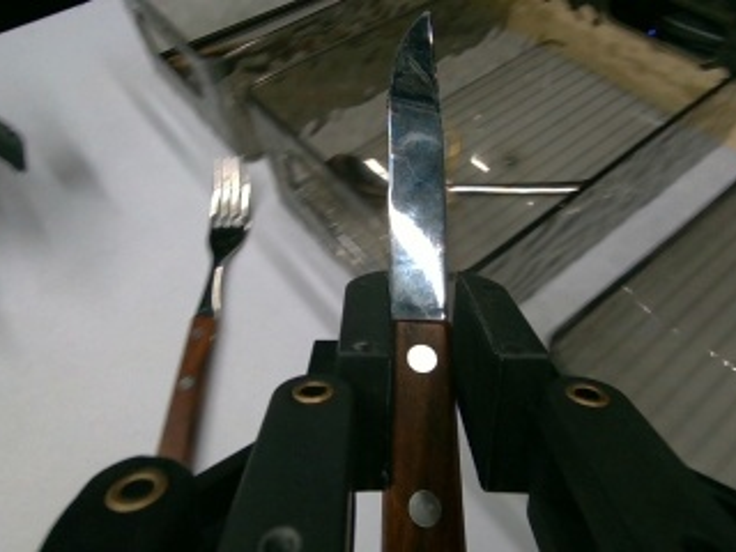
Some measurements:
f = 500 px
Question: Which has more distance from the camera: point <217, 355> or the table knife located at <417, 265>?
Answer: Point <217, 355>.

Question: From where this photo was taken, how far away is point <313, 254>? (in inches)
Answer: 11.2 inches.

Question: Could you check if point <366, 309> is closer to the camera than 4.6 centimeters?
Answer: No.

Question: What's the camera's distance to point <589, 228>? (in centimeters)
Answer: 24.5 centimeters.

